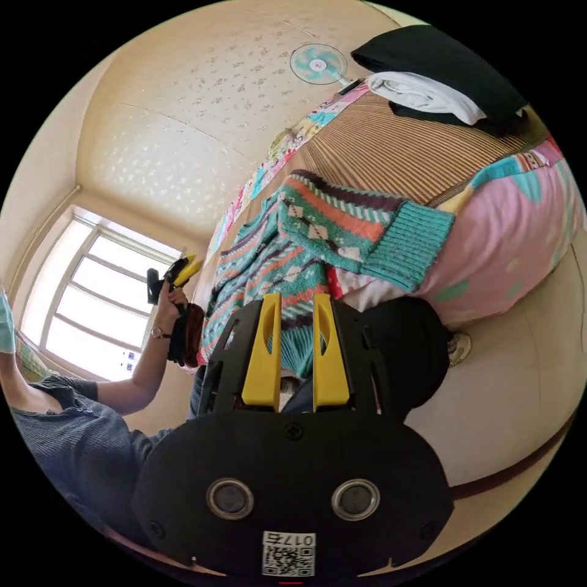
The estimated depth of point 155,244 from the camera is 170.4cm.
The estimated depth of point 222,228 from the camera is 145.3cm.
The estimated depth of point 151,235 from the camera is 164.6cm.
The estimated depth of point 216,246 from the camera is 132.4cm.
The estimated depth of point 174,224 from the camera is 180.9cm.
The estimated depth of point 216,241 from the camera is 144.8cm.
